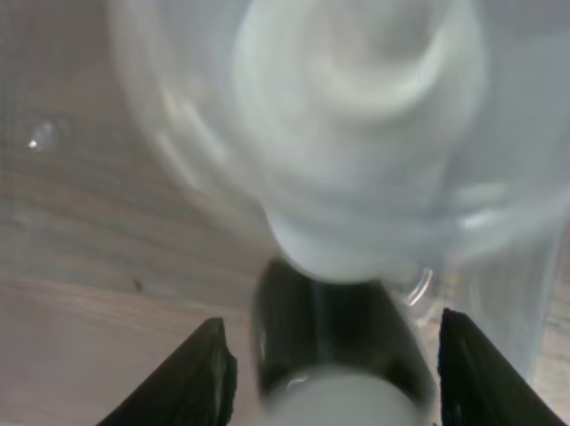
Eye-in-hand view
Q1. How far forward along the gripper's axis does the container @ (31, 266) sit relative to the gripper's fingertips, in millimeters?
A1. 80 millimeters.

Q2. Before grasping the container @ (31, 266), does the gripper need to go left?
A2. yes

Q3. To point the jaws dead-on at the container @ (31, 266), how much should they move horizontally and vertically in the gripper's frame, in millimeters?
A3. Left 106 millimeters and down 42 millimeters.

